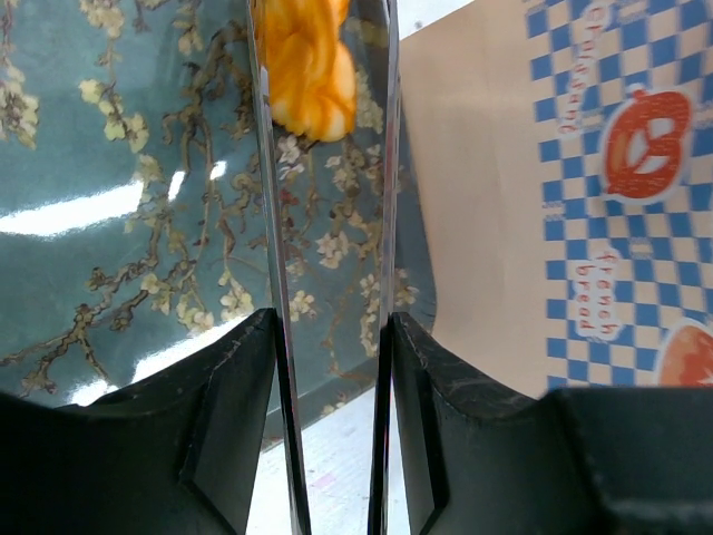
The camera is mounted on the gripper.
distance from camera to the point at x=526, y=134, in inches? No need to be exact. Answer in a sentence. That's 10 in.
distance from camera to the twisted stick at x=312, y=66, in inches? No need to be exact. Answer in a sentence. That's 9 in.
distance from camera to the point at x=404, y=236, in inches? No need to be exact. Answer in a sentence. That's 13 in.
